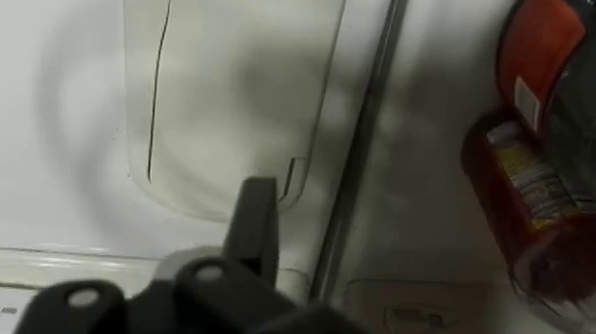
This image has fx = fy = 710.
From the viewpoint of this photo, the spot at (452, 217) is 20.8 in away.
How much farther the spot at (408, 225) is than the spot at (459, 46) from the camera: 3.5 in.
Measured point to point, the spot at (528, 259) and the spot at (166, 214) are 9.7 in apart.
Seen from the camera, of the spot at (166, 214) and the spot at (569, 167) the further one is the spot at (166, 214).
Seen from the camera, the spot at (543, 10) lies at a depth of 15.6 in.
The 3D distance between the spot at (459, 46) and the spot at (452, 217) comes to 5.7 in.
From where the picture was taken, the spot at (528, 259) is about 16.0 in away.
